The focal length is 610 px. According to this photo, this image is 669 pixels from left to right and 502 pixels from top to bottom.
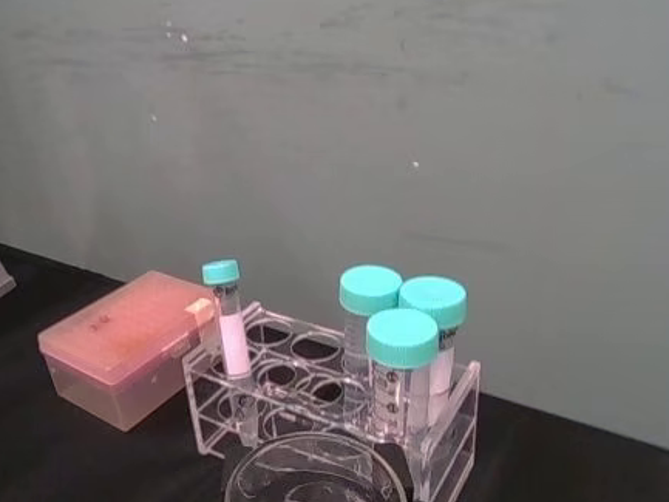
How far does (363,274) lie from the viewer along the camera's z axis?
0.338 meters

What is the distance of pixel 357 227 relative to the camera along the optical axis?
0.766 m

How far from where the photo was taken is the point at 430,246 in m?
0.727

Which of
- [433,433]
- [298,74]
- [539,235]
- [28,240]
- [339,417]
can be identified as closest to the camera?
[433,433]

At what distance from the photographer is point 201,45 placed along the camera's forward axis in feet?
2.505

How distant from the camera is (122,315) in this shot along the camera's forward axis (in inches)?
17.14

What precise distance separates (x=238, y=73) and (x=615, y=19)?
41.8 cm

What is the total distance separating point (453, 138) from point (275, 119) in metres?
0.226

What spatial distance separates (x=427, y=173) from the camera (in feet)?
2.261

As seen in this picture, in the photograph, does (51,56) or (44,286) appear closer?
(44,286)

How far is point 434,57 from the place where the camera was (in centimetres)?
63.1

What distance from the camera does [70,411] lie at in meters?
0.421

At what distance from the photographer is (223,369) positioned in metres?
0.367

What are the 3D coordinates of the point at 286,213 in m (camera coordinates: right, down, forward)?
(-0.065, -0.050, 0.813)

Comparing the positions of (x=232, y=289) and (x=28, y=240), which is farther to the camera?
(x=28, y=240)

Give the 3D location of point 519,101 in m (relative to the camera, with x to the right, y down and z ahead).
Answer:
(0.178, -0.146, 0.610)

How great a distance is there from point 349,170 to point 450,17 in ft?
0.682

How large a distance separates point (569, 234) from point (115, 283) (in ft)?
1.508

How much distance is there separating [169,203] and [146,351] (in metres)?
0.553

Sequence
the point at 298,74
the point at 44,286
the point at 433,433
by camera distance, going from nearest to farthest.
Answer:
the point at 433,433, the point at 44,286, the point at 298,74

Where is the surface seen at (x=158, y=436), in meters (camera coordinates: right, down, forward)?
(-0.118, 0.125, 0.398)

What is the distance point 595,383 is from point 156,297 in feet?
1.640

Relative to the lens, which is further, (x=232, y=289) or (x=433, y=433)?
(x=232, y=289)
